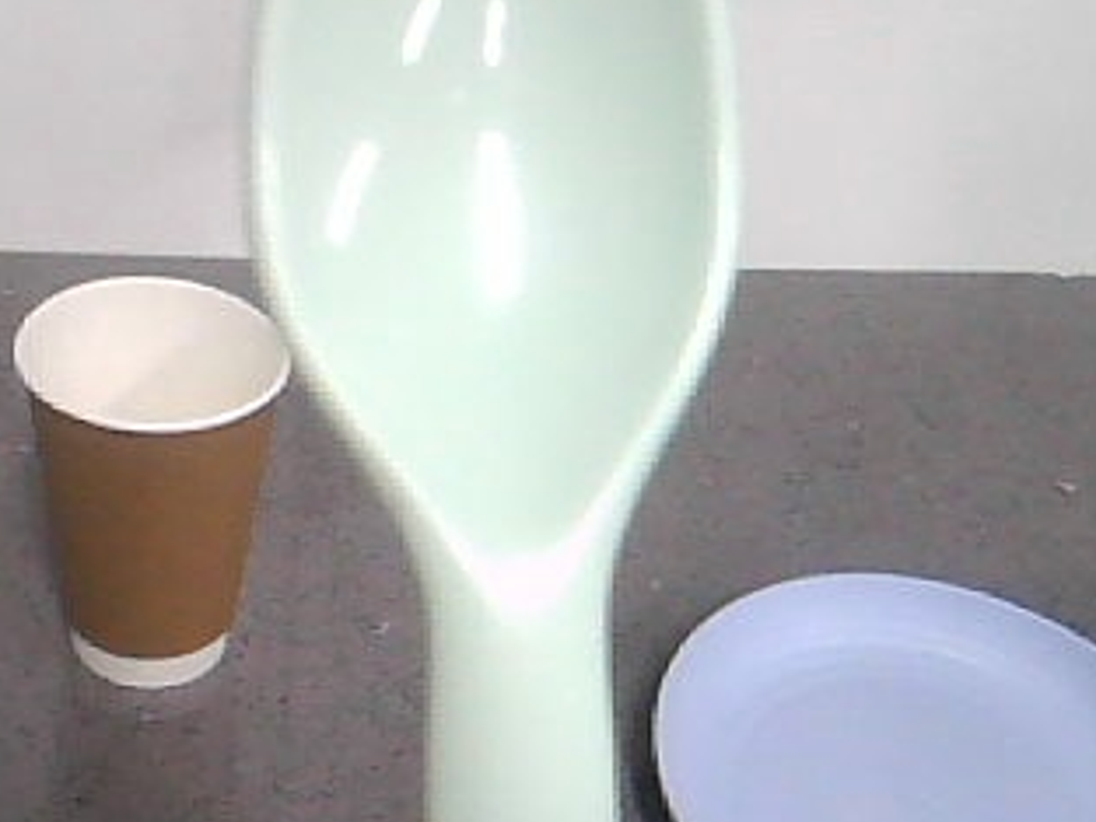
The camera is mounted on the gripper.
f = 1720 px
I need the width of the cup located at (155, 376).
7.4 cm.
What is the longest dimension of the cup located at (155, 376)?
14.3 cm.
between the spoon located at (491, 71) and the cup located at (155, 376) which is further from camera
The cup.
